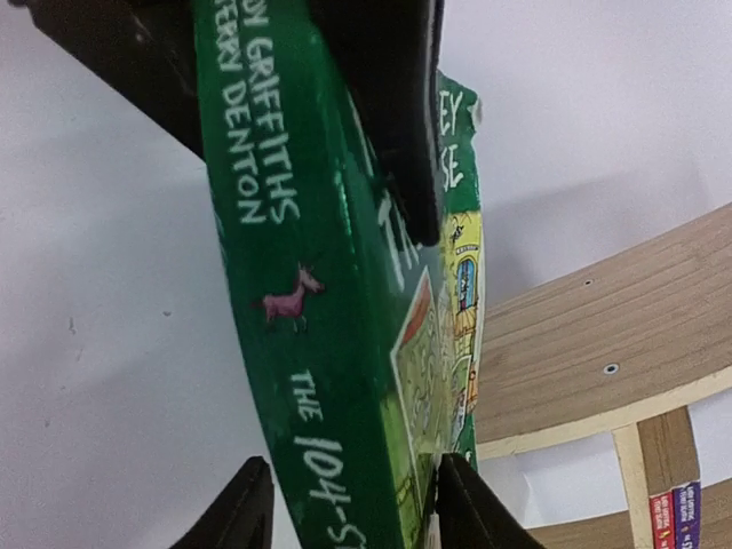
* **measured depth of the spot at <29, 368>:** 5.6 in
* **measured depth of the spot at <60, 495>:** 5.1 in
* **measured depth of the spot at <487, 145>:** 18.6 in
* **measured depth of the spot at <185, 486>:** 7.3 in
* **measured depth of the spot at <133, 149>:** 9.3 in
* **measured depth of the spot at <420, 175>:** 2.5 in
